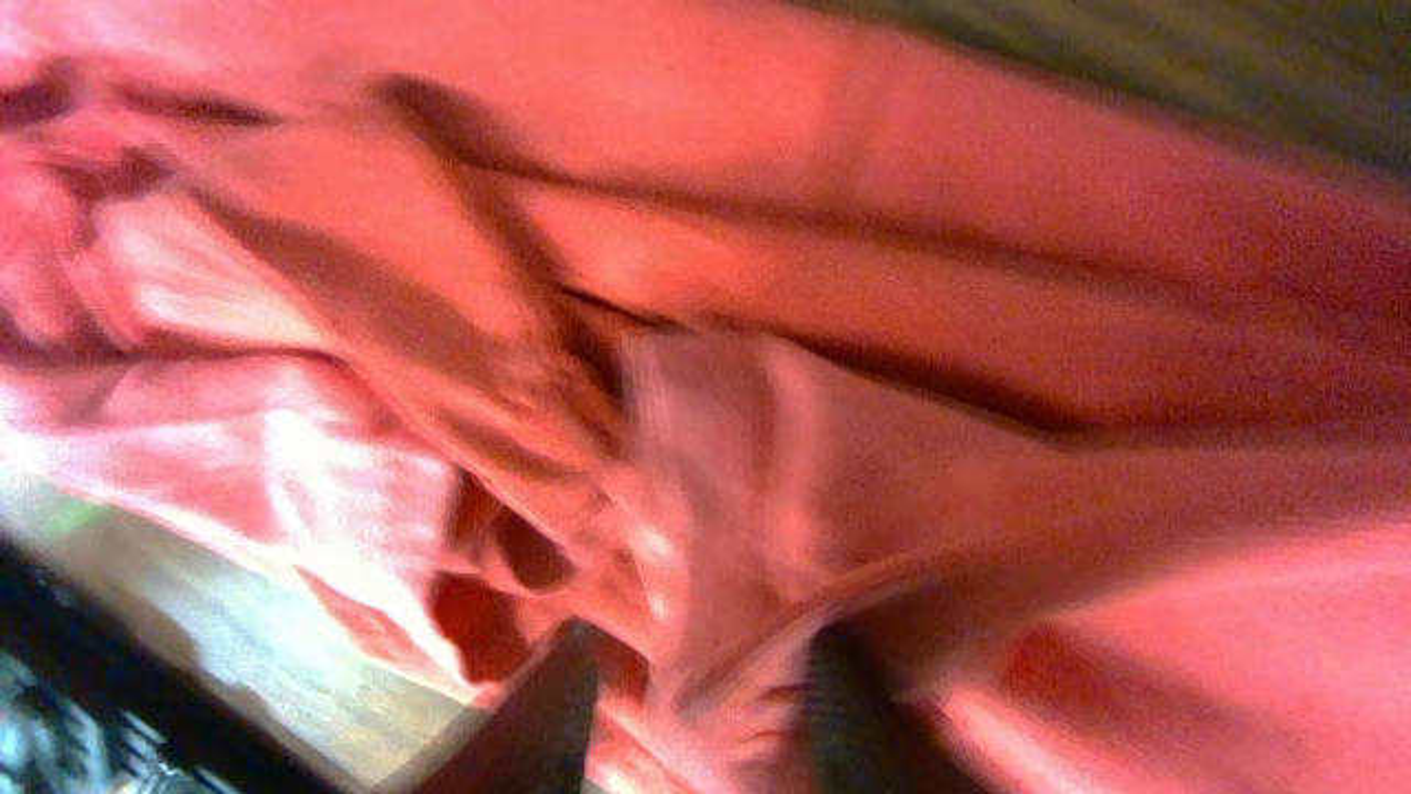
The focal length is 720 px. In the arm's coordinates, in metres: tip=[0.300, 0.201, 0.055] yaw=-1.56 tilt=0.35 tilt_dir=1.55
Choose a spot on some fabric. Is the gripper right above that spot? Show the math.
Fabric: at (697, 323)
Going straight down, the gripper lands at: (747, 560)
Error right in the picture ≈ -0.018 m
Error up in the picture ≈ 0.030 m
Picture right, in the arm's axes = (cos(yaw), sin(yaw)) = (cos(-1.56), sin(-1.56)) = (0.011, -1.000)
Picture up, in the arm's axes = (-sin(yaw), cos(yaw)) = (1.000, 0.011)
Move = error right × picture right + error up × picture up = -0.018 × (0.011, -1.000) + 0.030 × (1.000, 0.011) = (0.030, 0.018) m
Goal = tip + move = (0.300, 0.201) + (0.030, 0.018) = (0.330, 0.219) m
Length of the move = √(0.030² + 0.018²) = 0.035 m
Lined up (within 0.02 m)? 0.035 ≥ 0.02, so no
